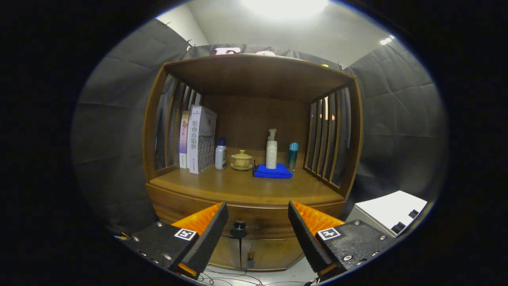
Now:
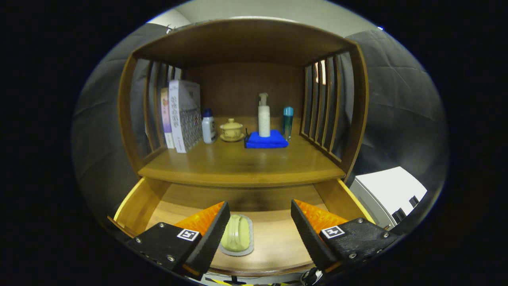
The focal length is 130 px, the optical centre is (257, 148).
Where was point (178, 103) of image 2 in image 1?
[199, 128]
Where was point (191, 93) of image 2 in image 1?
[209, 121]
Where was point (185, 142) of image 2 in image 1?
[199, 164]
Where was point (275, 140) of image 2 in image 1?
[280, 171]
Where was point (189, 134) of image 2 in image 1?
[203, 157]
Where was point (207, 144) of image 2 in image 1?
[218, 170]
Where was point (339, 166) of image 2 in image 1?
[338, 192]
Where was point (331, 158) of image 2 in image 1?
[331, 186]
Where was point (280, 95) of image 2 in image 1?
[287, 131]
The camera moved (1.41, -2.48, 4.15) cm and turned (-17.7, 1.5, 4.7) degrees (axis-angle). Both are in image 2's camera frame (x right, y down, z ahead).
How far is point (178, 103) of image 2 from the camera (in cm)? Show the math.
Same point in image 1: (199, 128)
Lens distortion: too large to triangulate
Depth ≈ 28.8 cm
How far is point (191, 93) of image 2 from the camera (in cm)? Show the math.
Same point in image 1: (209, 121)
Lens distortion: too large to triangulate
Depth ≈ 35.0 cm
